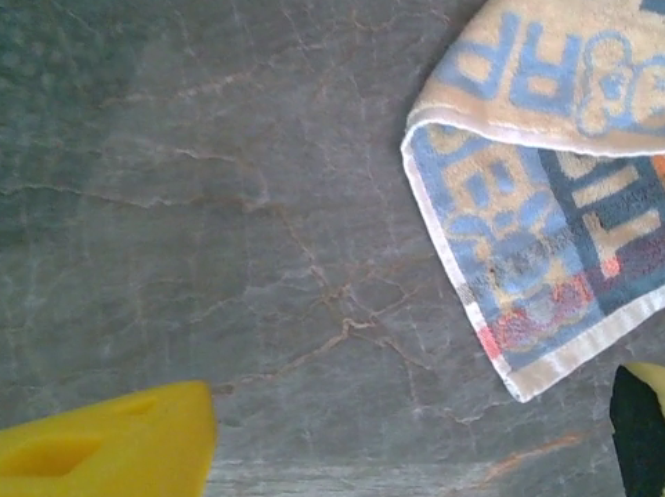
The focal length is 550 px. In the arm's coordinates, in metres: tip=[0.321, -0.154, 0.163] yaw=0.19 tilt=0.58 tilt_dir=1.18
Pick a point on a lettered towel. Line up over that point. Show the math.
Lettered towel: at (609, 133)
Going straight down, the gripper lands at: (297, 283)
Offset right in the picture ≈ 0.151 m
Offset up in the picture ≈ 0.068 m
Picture right, in the arm's axes = (cos(yaw), sin(yaw)) = (cos(0.19), sin(0.19)) = (0.982, 0.189)
Picture up, in the arm's axes = (-sin(yaw), cos(yaw)) = (-0.189, 0.982)
Move = offset right × picture right + offset up × picture up = 0.151 × (0.982, 0.189) + 0.068 × (-0.189, 0.982) = (0.135, 0.095) m
Target = tip + move = (0.321, -0.154) + (0.135, 0.095) = (0.456, -0.059) m
Distance to move = √(0.135² + 0.095²) = 0.165 m
Already lined up (within 0.02 m)? 0.165 ≥ 0.02, so no
